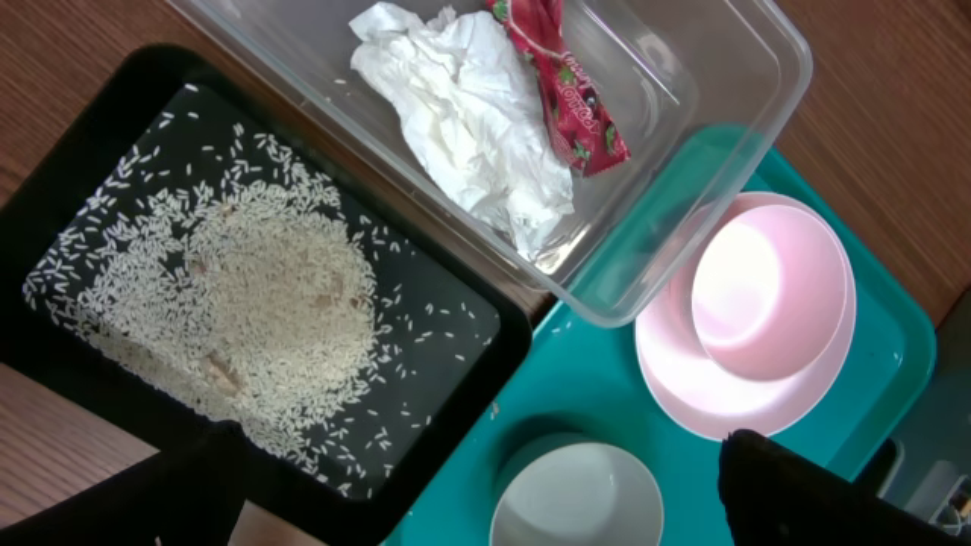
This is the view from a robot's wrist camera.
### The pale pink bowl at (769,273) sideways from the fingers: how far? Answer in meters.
0.218m right, approximately.

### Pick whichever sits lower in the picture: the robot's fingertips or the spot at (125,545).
In the picture, the spot at (125,545) appears lower than the robot's fingertips.

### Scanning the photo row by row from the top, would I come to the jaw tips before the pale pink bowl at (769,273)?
No.

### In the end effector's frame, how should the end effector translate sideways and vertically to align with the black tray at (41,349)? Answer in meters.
Go 0.260m left and 0.092m down.

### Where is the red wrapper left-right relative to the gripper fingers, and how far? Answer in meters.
0.057m right or so.

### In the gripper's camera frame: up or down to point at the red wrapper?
The answer is up.

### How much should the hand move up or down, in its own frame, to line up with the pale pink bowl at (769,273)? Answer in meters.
You'd move 0.094m down.

